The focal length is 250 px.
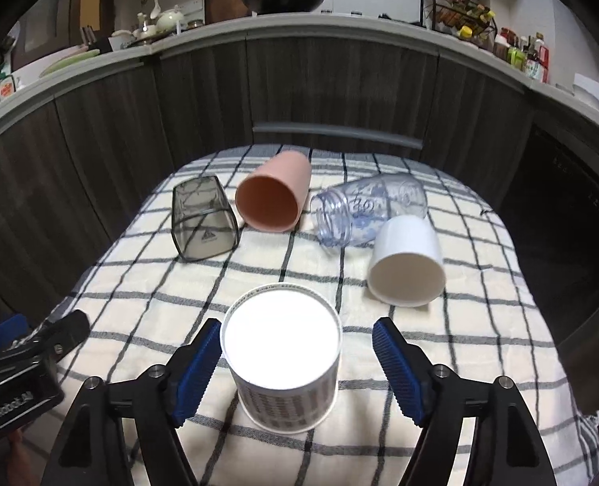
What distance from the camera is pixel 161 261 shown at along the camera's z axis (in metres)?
0.250

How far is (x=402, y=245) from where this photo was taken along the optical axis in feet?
0.595

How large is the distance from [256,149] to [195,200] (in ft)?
0.913

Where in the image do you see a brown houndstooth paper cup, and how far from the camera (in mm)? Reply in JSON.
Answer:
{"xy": [285, 366], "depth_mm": 86}

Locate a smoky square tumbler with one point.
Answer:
[203,219]

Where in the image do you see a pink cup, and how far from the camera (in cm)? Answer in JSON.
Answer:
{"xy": [273, 197], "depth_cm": 28.5}

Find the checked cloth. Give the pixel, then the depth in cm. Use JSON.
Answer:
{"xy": [434, 334], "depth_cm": 18.7}

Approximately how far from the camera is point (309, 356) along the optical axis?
0.090m

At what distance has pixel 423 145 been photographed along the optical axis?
0.729 metres

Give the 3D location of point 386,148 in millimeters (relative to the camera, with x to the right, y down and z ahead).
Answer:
(299, -328, 767)

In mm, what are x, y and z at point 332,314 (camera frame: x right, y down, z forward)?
(15, 32, 105)

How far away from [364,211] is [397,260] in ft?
0.238

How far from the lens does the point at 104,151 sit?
1.802 ft

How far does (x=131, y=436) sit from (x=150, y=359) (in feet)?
0.243

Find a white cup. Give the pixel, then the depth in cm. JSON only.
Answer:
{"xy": [408, 259], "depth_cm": 17.6}

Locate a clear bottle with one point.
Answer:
[368, 209]

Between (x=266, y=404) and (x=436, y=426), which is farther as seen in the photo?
(x=266, y=404)

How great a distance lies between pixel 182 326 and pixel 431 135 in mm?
874

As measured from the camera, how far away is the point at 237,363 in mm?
86

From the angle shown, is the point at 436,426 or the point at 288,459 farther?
the point at 288,459

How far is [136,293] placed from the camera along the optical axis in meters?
0.216

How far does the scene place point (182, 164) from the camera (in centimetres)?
94.3

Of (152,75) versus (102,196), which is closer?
(102,196)
